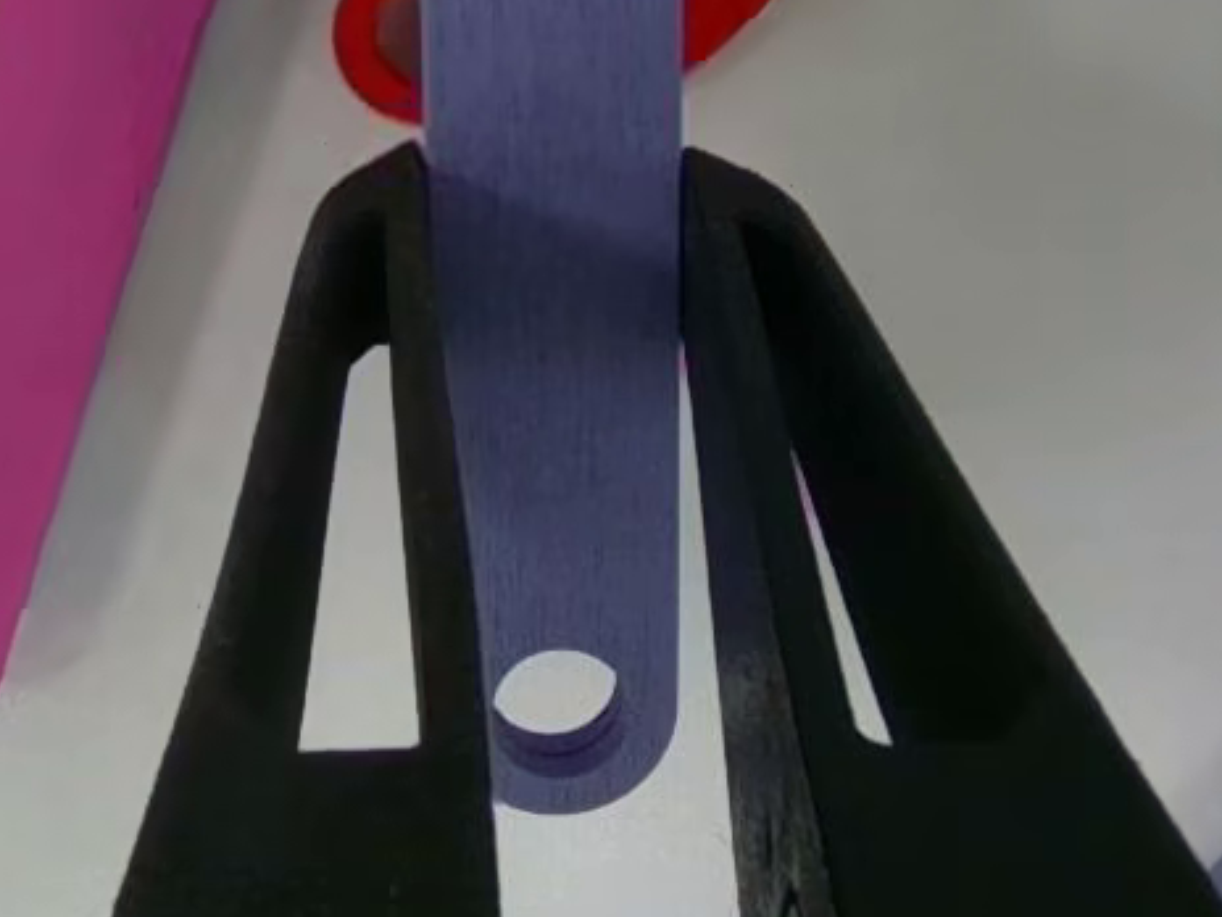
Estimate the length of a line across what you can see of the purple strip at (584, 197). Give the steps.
Physical span: about 1.8 cm
Edge pixels: (427, 197), (680, 197)
Apparent span = 680 - 427 = 253 px
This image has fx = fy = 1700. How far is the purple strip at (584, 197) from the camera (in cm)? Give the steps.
Distance from the camera = focal length * physical span / apparent span = 1700 * 1.8 / 253 = 12.1 cm
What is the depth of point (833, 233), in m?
0.174
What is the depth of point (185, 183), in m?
0.173
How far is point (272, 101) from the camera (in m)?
0.171
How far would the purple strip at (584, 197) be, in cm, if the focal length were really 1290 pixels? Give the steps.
Distance from the camera = focal length * physical span / apparent span = 1290 * 1.8 / 253 = 9.2 cm
